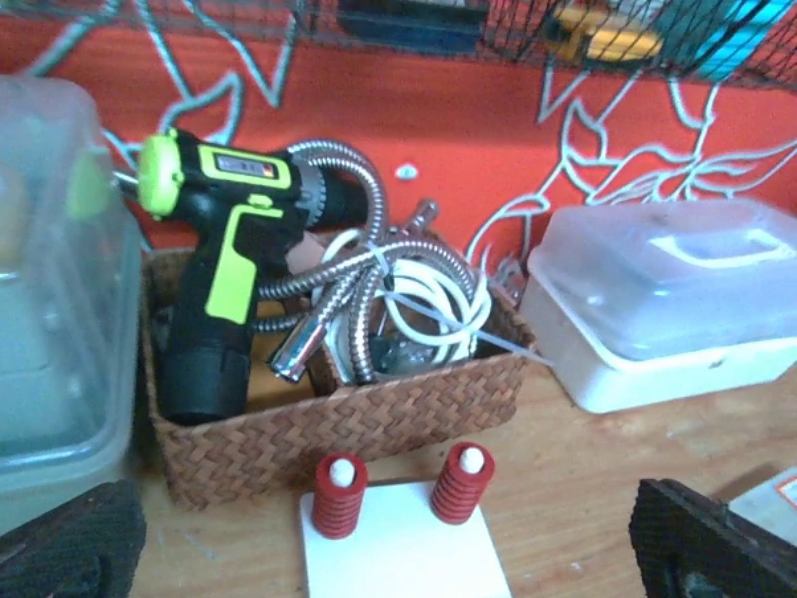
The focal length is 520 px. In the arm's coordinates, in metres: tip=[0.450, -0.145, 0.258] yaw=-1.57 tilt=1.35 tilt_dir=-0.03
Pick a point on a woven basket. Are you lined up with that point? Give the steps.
Woven basket: at (347, 424)
Where the gripper would land if it went straight down: below the picture
Offset right in the picture ≈ -0.001 m
Offset up in the picture ≈ 0.164 m
Picture right, in the arm's axes = (cos(yaw), sin(yaw)) = (cos(-1.57), sin(-1.57)) = (0.001, -1.000)
Picture up, in the arm's axes = (-sin(yaw), cos(yaw)) = (1.000, 0.001)
Move = offset right × picture right + offset up × picture up = -0.001 × (0.001, -1.000) + 0.164 × (1.000, 0.001) = (0.164, 0.001) m
Target = tip + move = (0.450, -0.145) + (0.164, 0.001) = (0.614, -0.144) m
Length of the move = √(0.164² + 0.001²) = 0.164 m
Lined up (within 0.02 m)? 0.164 ≥ 0.02, so no
